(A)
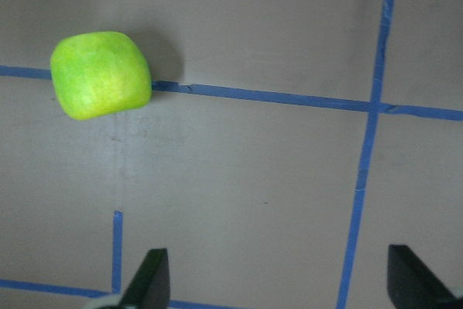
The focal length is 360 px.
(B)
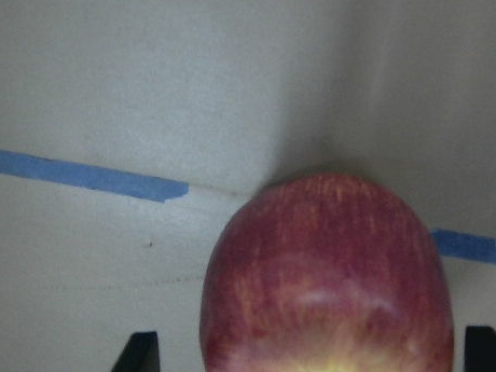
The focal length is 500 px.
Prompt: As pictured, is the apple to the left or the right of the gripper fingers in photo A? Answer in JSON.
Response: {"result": "left"}

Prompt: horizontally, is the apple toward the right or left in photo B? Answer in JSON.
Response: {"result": "right"}

